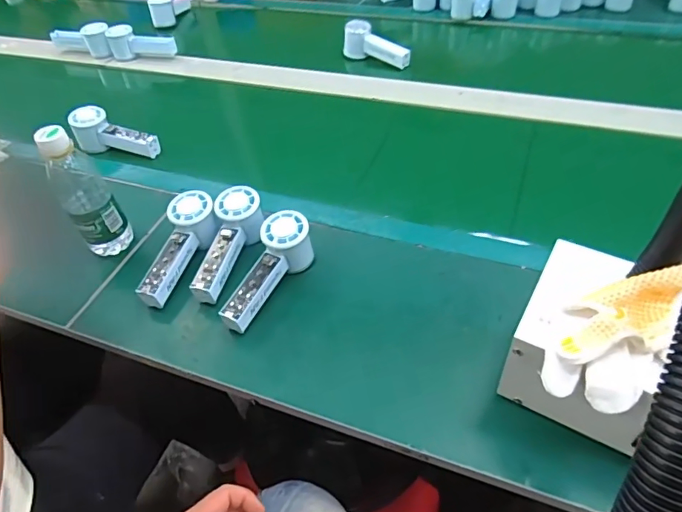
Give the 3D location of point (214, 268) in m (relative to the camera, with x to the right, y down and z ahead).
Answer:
(-0.152, 0.015, 0.587)

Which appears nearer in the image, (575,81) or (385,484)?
(385,484)

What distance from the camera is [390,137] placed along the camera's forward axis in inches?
41.31

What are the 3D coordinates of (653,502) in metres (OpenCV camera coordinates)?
(0.128, 0.101, 0.201)

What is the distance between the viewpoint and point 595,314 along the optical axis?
39.1cm

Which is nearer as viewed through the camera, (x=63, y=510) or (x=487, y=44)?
(x=63, y=510)

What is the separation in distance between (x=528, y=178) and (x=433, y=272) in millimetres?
243

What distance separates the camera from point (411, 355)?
21.29 inches

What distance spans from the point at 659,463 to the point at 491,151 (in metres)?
0.689

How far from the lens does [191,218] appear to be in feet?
2.024

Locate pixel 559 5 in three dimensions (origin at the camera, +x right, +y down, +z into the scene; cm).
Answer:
(49.0, -56.2, 109.6)

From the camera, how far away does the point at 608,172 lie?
0.632 meters

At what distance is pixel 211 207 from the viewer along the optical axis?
0.628 metres

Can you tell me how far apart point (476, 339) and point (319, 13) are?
1.095m

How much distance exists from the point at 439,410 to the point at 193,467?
88.2 cm

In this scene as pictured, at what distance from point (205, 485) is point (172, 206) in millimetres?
795

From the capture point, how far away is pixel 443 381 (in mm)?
513

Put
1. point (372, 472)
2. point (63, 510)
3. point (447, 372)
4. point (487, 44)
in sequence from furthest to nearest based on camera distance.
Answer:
point (487, 44)
point (372, 472)
point (63, 510)
point (447, 372)

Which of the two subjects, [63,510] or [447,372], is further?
[63,510]

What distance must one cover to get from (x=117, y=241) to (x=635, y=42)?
1.171 meters

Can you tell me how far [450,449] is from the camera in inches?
18.36

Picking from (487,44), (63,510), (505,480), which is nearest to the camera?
(505,480)

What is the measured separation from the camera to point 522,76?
4.094 ft
